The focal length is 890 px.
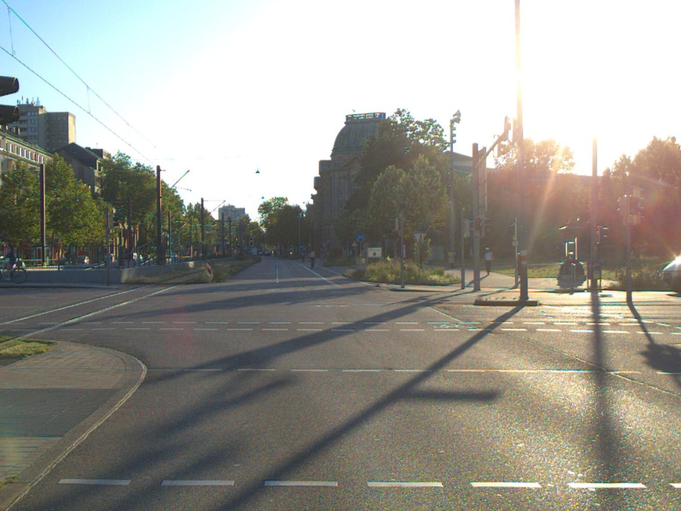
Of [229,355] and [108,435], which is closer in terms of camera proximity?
[108,435]

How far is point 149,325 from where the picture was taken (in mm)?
18950

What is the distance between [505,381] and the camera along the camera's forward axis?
1091 centimetres

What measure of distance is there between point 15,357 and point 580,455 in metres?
9.11

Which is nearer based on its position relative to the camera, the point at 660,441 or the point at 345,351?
the point at 660,441

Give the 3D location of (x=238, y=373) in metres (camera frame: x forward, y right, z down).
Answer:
(11.48, -1.32, 1.46)

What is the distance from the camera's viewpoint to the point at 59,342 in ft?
50.9

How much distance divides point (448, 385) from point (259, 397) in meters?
2.34

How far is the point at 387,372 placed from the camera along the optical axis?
11.7m

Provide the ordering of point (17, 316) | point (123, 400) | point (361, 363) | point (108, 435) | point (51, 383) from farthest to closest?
point (17, 316) → point (361, 363) → point (51, 383) → point (123, 400) → point (108, 435)

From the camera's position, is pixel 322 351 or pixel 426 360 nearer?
pixel 426 360

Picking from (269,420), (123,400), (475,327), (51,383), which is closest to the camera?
(269,420)

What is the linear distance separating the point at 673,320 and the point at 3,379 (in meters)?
15.4

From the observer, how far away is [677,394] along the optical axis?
10112 millimetres

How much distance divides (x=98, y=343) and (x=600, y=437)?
32.6ft

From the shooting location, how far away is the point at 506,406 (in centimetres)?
921

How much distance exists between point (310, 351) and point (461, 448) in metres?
6.97

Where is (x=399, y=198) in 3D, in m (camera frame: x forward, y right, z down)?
(56.16, 3.70, -3.44)

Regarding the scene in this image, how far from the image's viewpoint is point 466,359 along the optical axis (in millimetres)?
13004

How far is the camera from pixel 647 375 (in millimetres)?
11622

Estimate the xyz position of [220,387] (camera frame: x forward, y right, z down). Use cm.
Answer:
(1025, -139, 146)

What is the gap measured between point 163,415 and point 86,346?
6629 millimetres

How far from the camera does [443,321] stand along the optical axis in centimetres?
1999
